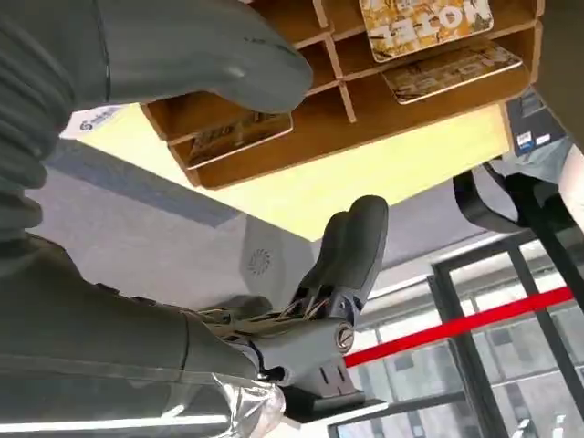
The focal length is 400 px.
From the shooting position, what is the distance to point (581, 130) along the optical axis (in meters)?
0.222

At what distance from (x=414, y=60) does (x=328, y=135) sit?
0.062 metres

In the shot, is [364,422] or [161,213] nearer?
[161,213]

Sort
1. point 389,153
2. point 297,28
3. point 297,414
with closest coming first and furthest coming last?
point 297,28, point 389,153, point 297,414

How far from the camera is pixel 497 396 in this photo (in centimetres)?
287.4

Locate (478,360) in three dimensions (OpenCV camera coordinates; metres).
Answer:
(1.431, 1.089, 2.938)

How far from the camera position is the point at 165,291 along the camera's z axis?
2.856m

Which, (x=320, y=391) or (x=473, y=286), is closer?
(x=320, y=391)

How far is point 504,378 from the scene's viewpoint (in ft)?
9.484

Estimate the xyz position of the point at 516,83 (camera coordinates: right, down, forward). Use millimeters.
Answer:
(123, -75, 210)

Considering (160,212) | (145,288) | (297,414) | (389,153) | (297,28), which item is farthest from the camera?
(145,288)

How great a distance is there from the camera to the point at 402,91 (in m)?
0.191

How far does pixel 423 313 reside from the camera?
3.550 m

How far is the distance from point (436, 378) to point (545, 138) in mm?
3191

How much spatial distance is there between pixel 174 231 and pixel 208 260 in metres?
0.449

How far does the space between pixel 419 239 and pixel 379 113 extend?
9.256ft

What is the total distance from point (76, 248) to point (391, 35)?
2.249 m

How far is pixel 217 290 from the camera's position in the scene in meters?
3.021

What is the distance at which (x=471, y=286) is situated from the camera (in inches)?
131.56

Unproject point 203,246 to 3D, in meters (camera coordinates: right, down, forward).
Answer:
(-0.511, 0.163, 2.326)

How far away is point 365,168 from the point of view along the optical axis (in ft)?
1.673

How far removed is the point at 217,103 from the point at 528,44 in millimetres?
172

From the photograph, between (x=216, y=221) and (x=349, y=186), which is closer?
(x=349, y=186)
